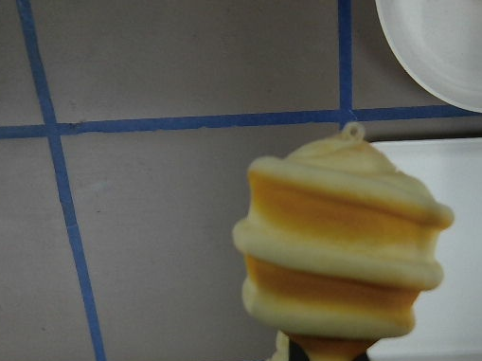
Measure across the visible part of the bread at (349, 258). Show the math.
Physical span ≈ 6.1 cm
Opposite edges: (232, 233), (442, 278)
Span in pixels = √((442 − 232)² + (278 − 233)²) = 215 px
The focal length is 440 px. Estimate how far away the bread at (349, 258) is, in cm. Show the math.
Distance = focal length × physical span / span in pixels = 440 × 6.1 / 215 = 12.5 cm
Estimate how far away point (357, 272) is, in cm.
11.6
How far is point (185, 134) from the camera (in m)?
0.360
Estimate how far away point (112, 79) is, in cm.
34.5
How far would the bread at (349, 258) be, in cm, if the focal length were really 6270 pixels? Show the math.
Distance = focal length × physical span / span in pixels = 6270 × 6.1 / 215 = 177.9 cm
